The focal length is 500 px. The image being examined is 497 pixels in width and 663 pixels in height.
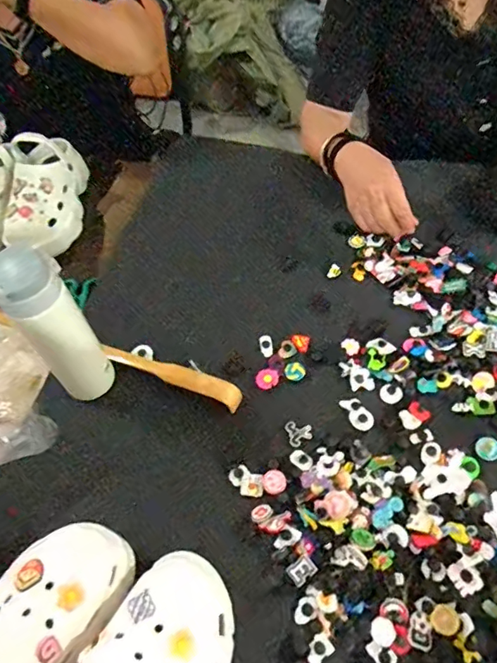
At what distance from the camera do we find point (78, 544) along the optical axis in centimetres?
48.8

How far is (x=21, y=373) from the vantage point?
72.5 cm

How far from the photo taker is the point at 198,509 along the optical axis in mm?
576

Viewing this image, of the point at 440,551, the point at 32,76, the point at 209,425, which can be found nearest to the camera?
the point at 440,551

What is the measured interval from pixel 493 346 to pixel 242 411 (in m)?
0.329

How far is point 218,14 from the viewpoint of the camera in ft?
6.101

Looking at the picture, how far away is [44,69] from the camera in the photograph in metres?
0.992

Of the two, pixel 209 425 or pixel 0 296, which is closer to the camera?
pixel 0 296

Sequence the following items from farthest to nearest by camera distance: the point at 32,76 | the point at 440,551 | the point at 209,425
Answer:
the point at 32,76 → the point at 209,425 → the point at 440,551

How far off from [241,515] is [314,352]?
0.225 metres

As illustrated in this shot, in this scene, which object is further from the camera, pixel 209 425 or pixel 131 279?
pixel 131 279

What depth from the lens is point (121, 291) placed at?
868 mm

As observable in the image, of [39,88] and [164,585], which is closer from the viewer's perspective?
[164,585]

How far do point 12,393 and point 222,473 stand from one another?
1.133ft

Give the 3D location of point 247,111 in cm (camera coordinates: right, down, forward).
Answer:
(-0.2, -90.3, 205.0)

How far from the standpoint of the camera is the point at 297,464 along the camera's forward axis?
1.895 feet

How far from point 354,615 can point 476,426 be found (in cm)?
25.3

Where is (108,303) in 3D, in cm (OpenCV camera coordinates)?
(-23.9, -4.8, 86.6)

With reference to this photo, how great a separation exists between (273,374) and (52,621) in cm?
34.4

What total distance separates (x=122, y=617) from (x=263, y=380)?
29.8 cm

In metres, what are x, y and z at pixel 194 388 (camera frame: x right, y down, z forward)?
(-0.067, 0.071, 0.631)

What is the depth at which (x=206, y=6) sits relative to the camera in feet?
5.943

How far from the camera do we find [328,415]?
2.012ft
